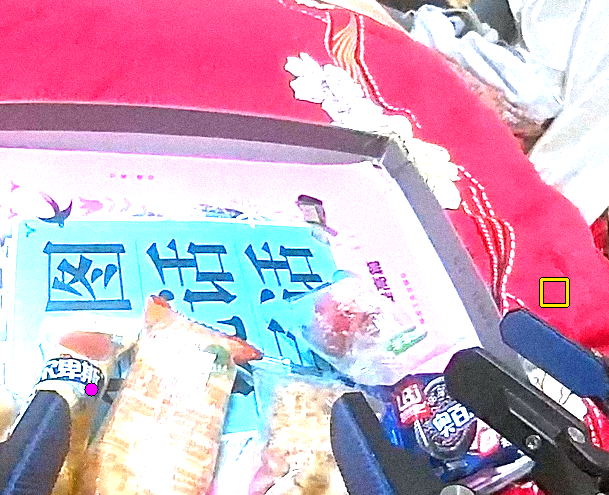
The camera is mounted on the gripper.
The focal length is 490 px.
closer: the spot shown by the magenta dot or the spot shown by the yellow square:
the spot shown by the magenta dot
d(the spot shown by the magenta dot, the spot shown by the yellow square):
32.1 centimeters
